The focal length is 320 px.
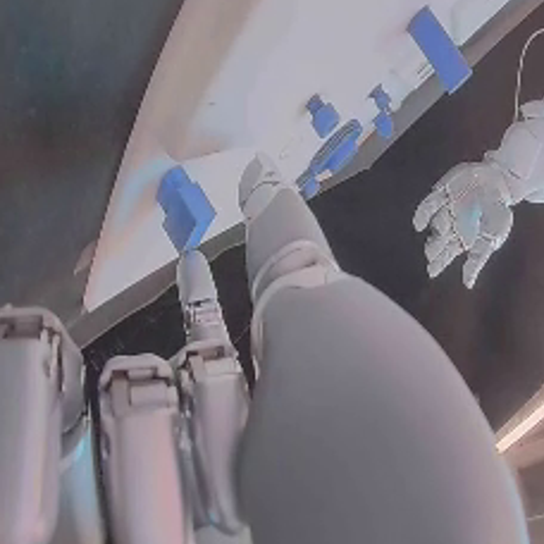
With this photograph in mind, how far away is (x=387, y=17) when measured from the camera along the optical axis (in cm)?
12.1

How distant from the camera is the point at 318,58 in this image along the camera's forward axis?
0.115m

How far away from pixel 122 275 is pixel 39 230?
0.083 m

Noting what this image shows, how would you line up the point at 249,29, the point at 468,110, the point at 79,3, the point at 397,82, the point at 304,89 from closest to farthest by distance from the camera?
the point at 79,3 → the point at 249,29 → the point at 304,89 → the point at 397,82 → the point at 468,110

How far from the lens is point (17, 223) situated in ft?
0.278

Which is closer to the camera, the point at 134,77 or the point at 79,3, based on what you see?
the point at 79,3

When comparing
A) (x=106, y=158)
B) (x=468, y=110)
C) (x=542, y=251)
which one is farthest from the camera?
(x=542, y=251)

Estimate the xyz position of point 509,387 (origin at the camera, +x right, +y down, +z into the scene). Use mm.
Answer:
(955, 349, 1045)

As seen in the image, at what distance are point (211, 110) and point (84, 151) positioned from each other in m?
0.041

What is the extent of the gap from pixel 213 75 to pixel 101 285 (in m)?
0.121

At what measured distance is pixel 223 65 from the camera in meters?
0.083

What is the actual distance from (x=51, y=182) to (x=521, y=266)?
1284 millimetres

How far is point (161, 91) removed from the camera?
0.090 meters

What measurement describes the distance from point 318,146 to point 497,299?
1.067 metres

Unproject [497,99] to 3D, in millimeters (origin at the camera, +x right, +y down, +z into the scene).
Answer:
(547, -360, 647)

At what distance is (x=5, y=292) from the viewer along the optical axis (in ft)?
0.329

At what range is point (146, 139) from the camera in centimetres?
10.2

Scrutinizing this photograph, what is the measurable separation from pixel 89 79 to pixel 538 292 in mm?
1354

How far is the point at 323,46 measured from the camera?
11.0cm

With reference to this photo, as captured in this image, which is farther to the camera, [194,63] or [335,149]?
[335,149]

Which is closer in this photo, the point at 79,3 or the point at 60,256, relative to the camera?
the point at 79,3

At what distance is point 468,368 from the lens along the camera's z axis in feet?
3.486

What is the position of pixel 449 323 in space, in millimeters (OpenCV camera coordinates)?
(638, 136, 1047)
